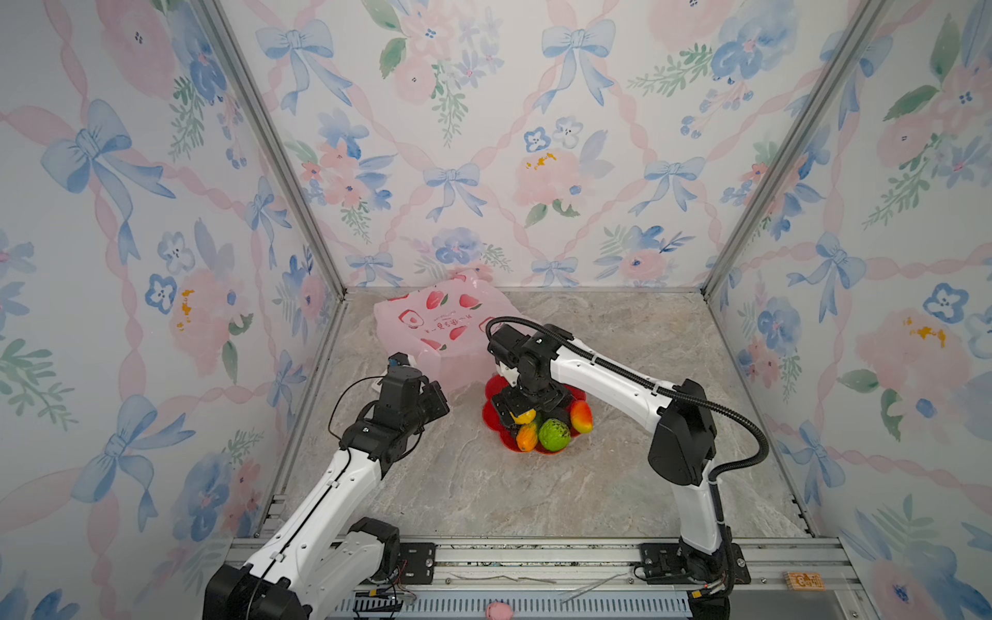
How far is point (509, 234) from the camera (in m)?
1.128
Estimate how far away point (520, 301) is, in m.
1.220
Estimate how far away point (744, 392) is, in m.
1.070
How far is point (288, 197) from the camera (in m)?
0.984
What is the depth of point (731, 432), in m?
0.941
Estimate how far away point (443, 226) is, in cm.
110.9
